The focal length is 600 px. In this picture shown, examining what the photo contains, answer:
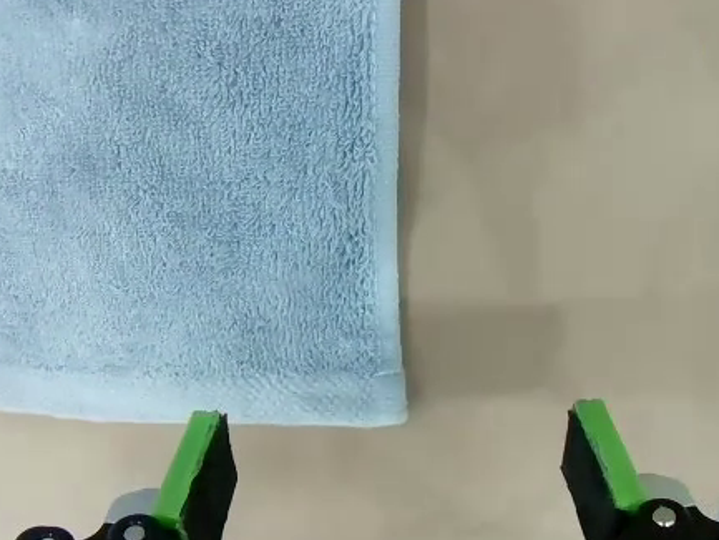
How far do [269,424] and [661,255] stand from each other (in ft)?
0.418

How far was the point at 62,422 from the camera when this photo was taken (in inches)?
7.60

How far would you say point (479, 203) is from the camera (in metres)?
0.153

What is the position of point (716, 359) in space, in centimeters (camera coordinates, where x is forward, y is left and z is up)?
(16.4, -11.1, -2.9)

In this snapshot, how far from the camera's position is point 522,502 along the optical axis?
18.9cm

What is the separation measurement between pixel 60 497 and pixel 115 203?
0.129 metres

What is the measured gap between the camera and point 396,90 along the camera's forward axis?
14.4 centimetres

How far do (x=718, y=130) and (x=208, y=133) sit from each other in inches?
5.35

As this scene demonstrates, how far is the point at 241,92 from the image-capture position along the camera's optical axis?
0.146m

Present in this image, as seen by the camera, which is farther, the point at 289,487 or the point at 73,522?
the point at 73,522

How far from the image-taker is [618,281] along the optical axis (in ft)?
0.516

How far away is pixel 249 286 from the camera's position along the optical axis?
16.6 centimetres

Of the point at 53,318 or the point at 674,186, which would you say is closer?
the point at 674,186

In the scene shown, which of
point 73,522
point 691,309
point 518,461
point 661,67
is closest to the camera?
point 661,67

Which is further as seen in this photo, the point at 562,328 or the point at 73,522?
the point at 73,522

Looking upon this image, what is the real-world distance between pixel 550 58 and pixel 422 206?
5.0 centimetres

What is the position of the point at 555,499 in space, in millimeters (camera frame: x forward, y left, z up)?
(188, -66, -78)

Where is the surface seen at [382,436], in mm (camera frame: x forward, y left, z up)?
(182, -7, -51)

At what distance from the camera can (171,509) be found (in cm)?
10.3

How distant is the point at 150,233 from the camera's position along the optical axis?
163 millimetres

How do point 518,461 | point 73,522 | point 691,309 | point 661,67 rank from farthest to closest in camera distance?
point 73,522 → point 518,461 → point 691,309 → point 661,67

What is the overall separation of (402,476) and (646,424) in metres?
0.081
